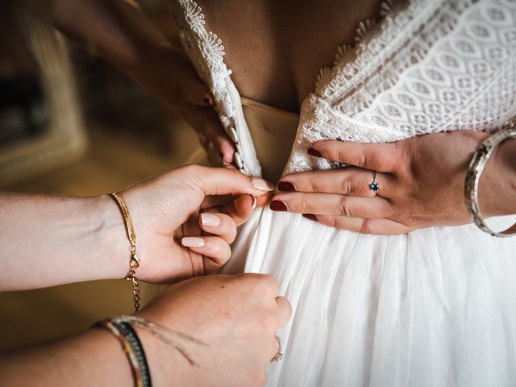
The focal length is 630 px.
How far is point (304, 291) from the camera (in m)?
0.437
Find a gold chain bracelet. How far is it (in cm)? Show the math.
Position in the image: (133, 247)
Opposite edges: (118, 193), (139, 309)
Apparent size = √((139 − 118)² + (309 − 193)²) = 118 px
Physical size ≈ 8.2 cm
Distance from the camera = focal length × physical size / apparent size = 630 × 8.2 / 118 = 43.8 cm
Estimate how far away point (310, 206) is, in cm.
43.1
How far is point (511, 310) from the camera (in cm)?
42.7
